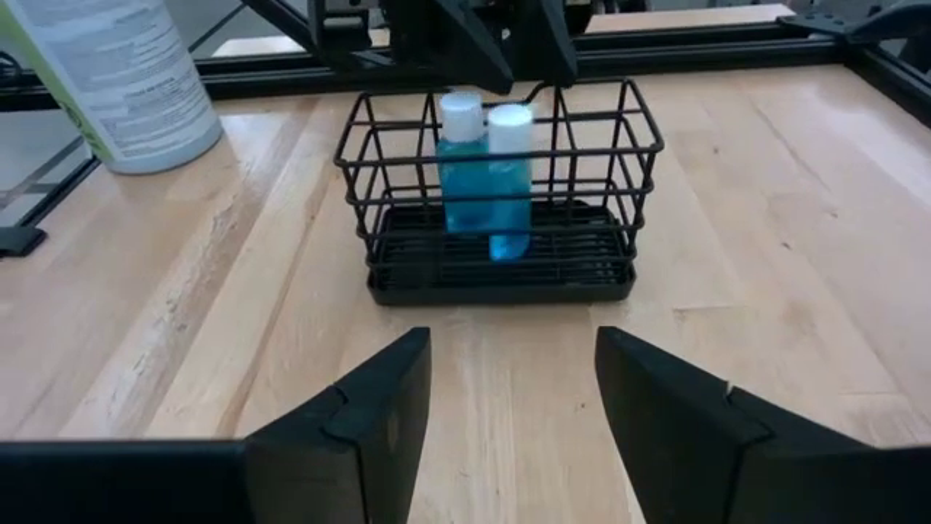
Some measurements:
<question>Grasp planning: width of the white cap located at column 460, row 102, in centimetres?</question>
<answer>about 2.0 centimetres</answer>
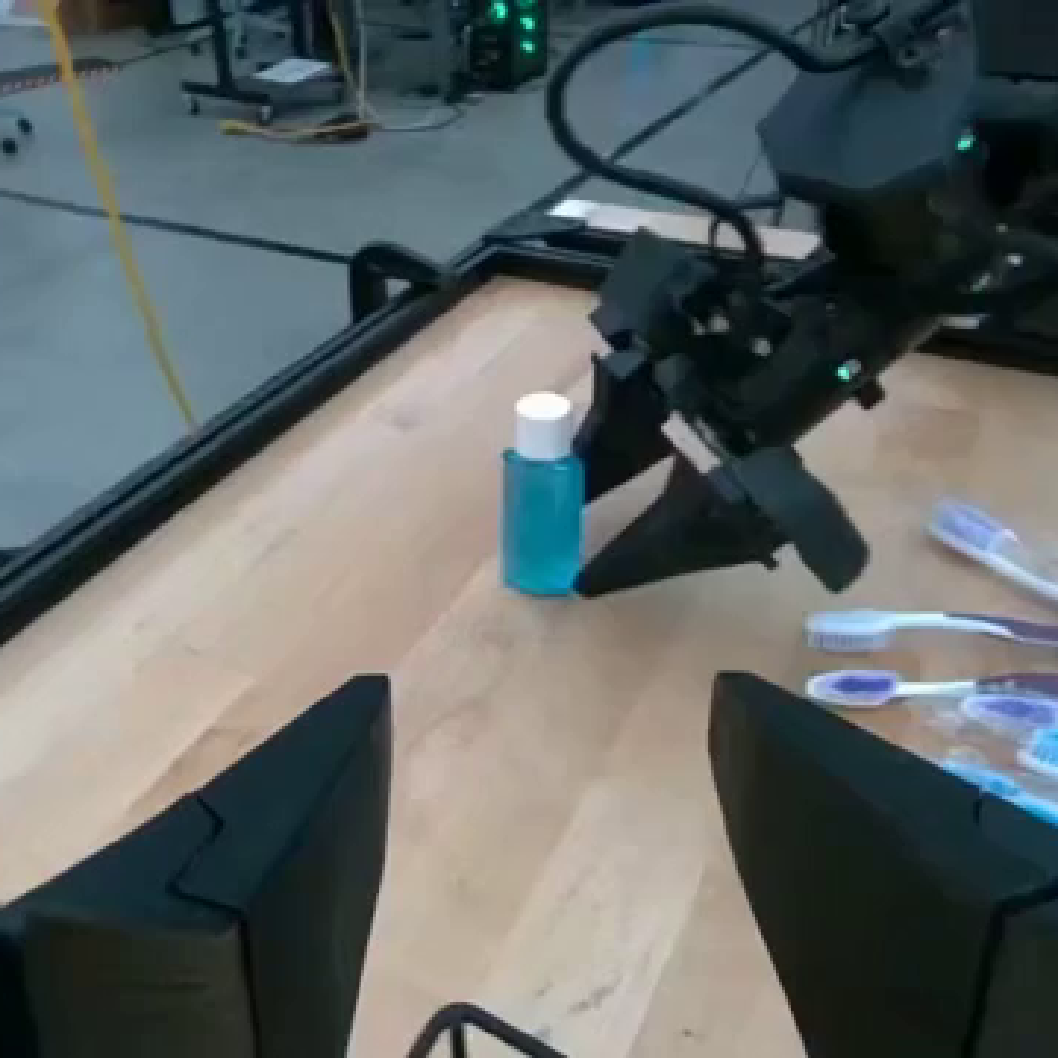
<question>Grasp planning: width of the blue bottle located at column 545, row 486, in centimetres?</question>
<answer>about 3.3 centimetres</answer>
